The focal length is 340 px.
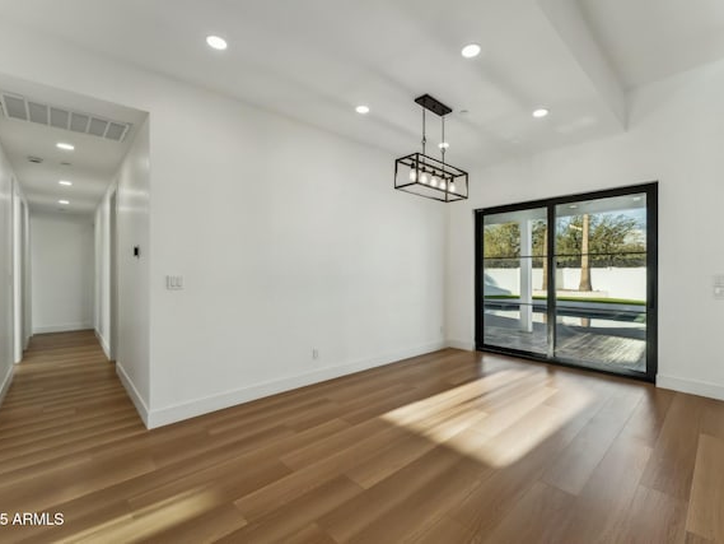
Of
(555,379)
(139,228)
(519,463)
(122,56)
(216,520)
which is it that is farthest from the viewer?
(555,379)

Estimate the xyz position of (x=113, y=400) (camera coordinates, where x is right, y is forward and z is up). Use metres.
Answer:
(-2.62, 3.73, -1.36)

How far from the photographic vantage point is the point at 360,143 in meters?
4.64

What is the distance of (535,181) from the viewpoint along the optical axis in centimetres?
494

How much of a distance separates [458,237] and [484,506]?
183 inches

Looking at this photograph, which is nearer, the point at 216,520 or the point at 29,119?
the point at 216,520

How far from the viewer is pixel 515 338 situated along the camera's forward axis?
5.62 meters

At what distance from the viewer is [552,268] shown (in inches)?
189

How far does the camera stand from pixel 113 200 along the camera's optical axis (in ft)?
17.8

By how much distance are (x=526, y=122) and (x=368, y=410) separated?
3733 mm

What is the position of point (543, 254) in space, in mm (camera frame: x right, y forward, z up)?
(2747, 4929, 270)

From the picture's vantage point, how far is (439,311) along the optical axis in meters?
5.99

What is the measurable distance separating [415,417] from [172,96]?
3.69 meters

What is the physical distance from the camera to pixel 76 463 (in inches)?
99.0

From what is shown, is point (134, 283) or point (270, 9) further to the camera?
point (134, 283)

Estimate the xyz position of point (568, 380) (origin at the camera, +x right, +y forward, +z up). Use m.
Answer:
(2.59, 4.08, -1.35)

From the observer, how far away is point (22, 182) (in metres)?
5.49

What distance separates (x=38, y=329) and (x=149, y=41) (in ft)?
28.4

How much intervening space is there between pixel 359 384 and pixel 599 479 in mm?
2537

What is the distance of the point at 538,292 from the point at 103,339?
7796 millimetres

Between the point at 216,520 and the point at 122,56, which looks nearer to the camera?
the point at 216,520

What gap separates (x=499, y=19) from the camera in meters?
2.33

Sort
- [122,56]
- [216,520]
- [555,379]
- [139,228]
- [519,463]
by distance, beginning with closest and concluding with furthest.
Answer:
[216,520] → [519,463] → [122,56] → [139,228] → [555,379]
